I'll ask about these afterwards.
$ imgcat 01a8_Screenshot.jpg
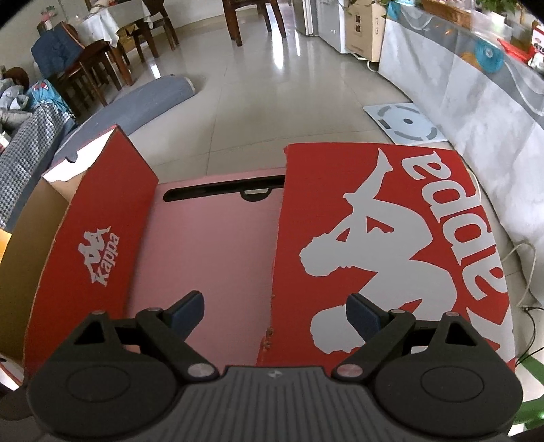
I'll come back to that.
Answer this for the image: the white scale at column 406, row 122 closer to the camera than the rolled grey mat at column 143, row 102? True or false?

True

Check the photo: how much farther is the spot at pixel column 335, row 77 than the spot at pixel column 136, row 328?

That's about 94.1 cm.

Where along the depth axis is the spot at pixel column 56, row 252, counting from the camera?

It's roughly 16.0 cm from the lens.

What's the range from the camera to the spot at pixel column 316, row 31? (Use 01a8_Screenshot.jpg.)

The depth is 143.1 cm.

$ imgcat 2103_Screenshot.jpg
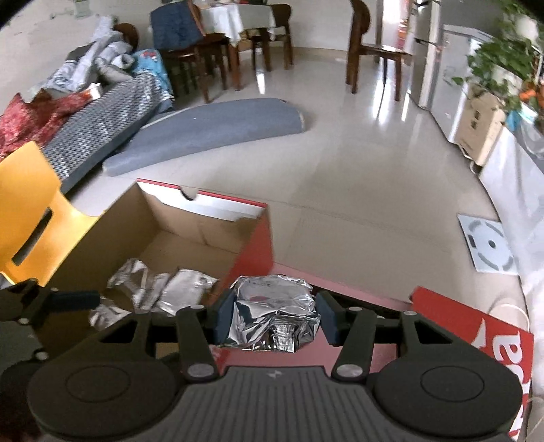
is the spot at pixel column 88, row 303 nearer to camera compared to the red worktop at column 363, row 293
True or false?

True

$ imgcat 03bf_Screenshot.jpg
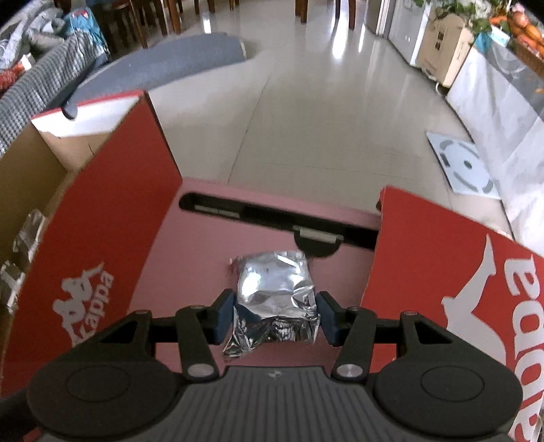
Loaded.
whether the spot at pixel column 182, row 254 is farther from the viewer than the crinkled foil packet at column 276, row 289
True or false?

True

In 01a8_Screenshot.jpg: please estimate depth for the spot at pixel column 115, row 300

Roughly 23.0 cm from the viewpoint.

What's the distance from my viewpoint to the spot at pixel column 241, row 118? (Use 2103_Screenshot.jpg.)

I'd say 113.0 cm.

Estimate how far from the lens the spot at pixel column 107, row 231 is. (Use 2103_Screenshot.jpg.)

Around 32.8 cm.

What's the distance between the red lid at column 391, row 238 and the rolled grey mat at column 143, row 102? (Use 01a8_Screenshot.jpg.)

Somewhere around 123.9 cm.

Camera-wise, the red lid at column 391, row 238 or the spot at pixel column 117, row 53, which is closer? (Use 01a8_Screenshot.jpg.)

The red lid at column 391, row 238, I think.

